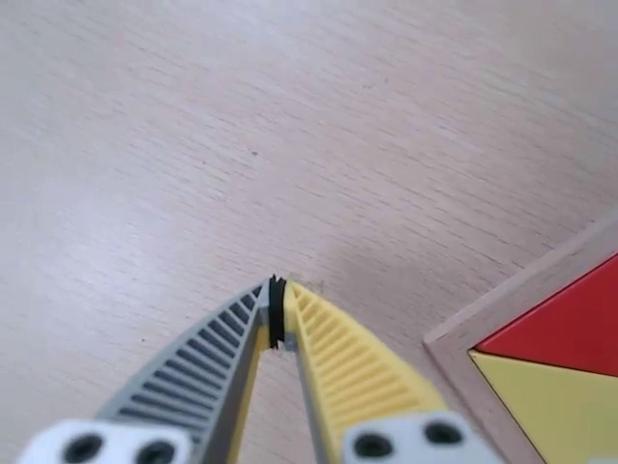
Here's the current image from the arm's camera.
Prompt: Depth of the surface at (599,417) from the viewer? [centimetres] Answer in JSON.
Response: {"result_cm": 15.5}

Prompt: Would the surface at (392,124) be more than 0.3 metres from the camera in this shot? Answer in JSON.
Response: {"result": false}

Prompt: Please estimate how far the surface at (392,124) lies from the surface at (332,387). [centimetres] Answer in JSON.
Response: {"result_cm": 9.6}

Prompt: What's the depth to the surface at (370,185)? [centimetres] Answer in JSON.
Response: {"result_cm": 15.4}

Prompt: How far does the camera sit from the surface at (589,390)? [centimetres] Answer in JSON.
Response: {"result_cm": 15.4}

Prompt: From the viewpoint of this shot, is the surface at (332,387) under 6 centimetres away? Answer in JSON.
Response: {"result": false}

